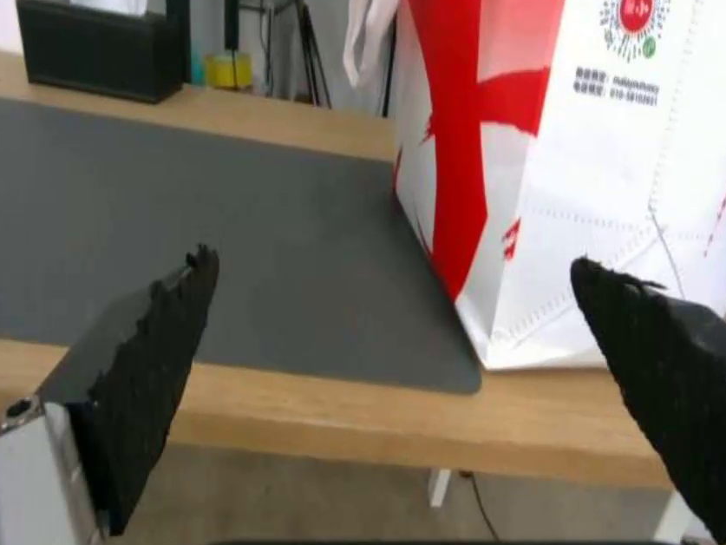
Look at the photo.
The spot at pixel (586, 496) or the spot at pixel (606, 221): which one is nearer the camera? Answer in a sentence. Weighing the spot at pixel (586, 496) against the spot at pixel (606, 221) for camera distance, the nearer is the spot at pixel (606, 221).
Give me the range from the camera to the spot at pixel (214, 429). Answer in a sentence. Seen from the camera, the spot at pixel (214, 429) lies at a depth of 25.5cm.
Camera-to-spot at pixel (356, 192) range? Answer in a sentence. The camera sees the spot at pixel (356, 192) at a depth of 52.6cm.
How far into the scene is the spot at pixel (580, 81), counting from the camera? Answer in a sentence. The range from the camera to the spot at pixel (580, 81) is 24.6cm.
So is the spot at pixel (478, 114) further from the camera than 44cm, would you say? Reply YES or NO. NO.
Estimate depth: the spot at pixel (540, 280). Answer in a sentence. The estimated depth of the spot at pixel (540, 280) from the camera is 28.6cm.
